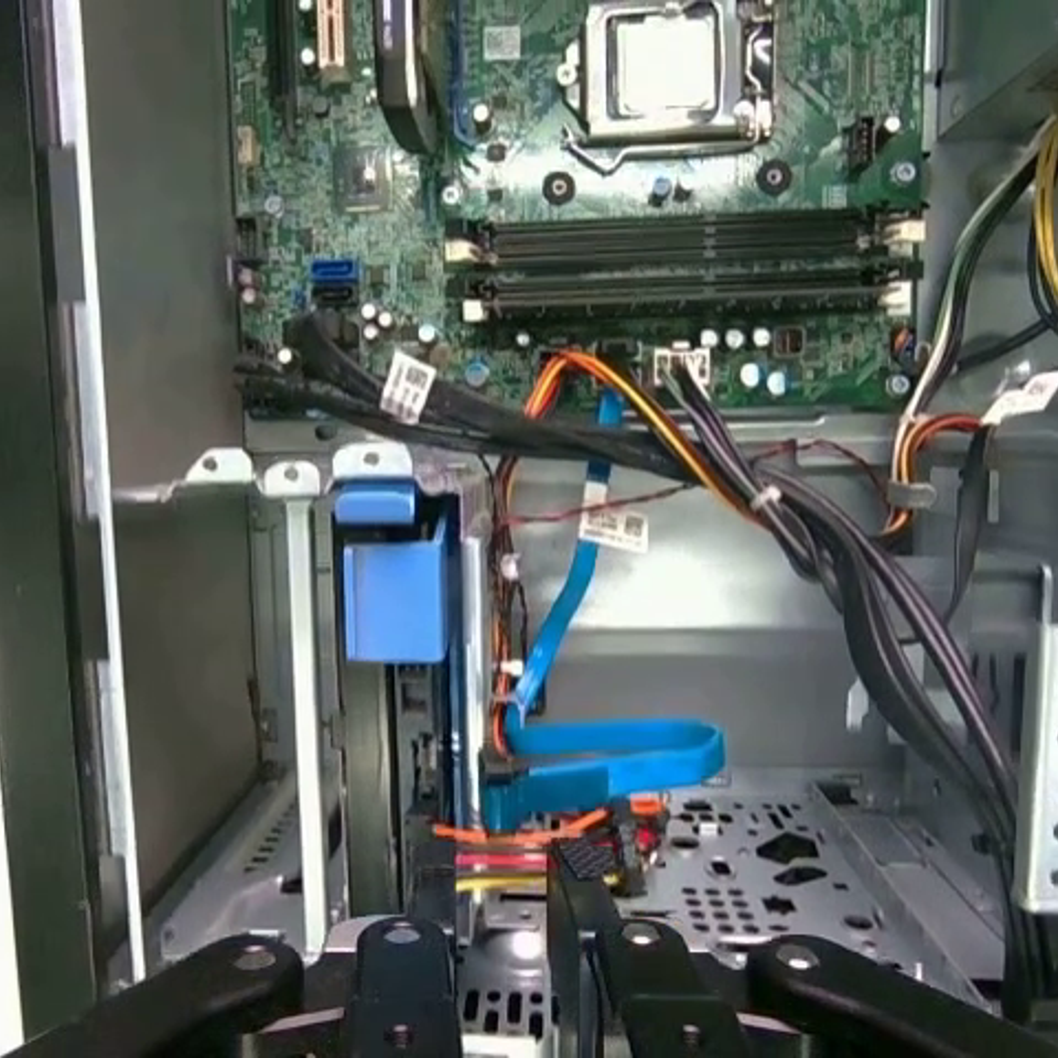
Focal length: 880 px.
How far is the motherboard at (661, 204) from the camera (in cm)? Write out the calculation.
Physical size ~ 24.4 cm
Endpoints: (239, 204), (922, 204)
Size in the image = 922 - 239 = 683 px
Distance = focal length * physical size / size in the image = 880 * 24.4 / 683 = 31.4 cm
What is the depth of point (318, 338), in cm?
27.6
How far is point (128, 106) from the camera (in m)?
0.24
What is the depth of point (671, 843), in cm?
30.4
